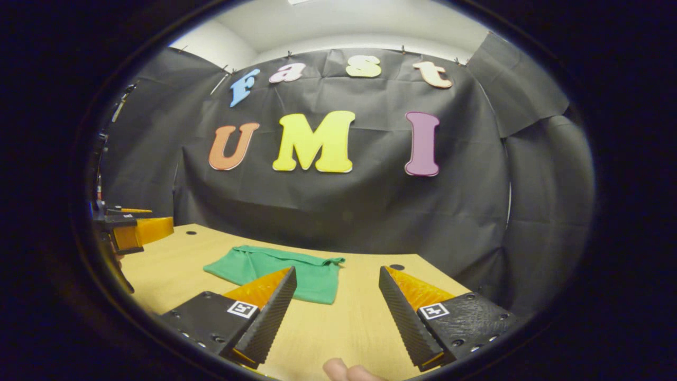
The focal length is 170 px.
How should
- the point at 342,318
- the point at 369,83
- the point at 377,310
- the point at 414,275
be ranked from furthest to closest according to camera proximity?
the point at 369,83
the point at 414,275
the point at 377,310
the point at 342,318

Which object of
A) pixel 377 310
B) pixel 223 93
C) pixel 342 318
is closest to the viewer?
pixel 342 318

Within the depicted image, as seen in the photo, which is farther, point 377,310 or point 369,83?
point 369,83

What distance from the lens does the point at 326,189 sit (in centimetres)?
65.7

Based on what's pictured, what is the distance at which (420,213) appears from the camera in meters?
0.614

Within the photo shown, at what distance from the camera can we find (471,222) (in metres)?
0.533

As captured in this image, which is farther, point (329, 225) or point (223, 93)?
point (223, 93)

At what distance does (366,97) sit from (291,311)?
35.99 inches

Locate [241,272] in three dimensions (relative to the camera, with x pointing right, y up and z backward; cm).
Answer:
(-25.3, -22.6, -34.0)

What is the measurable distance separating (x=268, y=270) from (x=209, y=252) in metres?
0.251

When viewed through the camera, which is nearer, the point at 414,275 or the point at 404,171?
the point at 414,275

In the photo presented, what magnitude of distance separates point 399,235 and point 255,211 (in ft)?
2.068

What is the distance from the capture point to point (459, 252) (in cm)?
52.9

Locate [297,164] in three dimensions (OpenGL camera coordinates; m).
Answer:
(-0.180, 0.149, -0.687)

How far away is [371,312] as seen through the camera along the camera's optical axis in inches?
10.40

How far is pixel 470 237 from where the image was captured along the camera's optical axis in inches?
20.51

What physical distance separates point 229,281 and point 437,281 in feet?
1.809

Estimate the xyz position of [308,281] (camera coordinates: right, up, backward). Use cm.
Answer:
(-7.9, -24.4, -36.7)

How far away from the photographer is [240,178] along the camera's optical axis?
2.318 feet

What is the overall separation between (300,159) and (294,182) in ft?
0.376

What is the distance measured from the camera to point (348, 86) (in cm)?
69.0

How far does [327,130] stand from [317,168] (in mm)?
193

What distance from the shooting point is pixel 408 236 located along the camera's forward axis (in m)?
0.629
